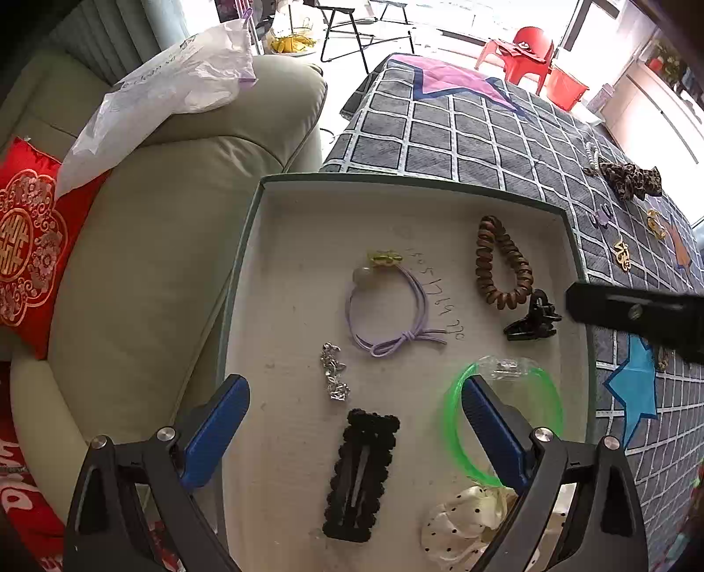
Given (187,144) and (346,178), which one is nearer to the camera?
(346,178)

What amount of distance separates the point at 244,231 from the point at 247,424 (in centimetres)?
10.9

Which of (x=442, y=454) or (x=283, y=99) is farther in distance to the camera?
(x=283, y=99)

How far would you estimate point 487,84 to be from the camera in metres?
0.251

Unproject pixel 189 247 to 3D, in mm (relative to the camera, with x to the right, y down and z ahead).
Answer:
(-206, -66, 290)

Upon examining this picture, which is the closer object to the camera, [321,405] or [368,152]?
[321,405]

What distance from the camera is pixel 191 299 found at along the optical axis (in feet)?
0.986

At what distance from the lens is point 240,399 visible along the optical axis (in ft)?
0.329

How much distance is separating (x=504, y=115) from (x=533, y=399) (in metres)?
0.302

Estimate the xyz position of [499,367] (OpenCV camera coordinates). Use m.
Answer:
(0.086, 0.040, 0.143)

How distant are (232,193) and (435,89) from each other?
28.7cm

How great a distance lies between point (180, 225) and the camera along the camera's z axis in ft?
0.936

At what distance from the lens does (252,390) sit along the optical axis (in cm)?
13.8

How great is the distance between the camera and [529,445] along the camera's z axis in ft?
0.207

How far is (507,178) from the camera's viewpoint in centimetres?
19.2

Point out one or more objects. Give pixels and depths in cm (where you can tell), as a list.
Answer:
- red cushion (31, 246)
- lilac hair elastic (390, 308): 15.4 cm
- green translucent bangle (457, 422)
- short silver chain (334, 378)
- pale sofa (175, 219): 28.5 cm
- shallow beige tray (247, 273): 13.7 cm

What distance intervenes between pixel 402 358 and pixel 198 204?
0.312 metres

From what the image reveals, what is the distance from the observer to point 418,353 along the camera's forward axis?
0.482 feet
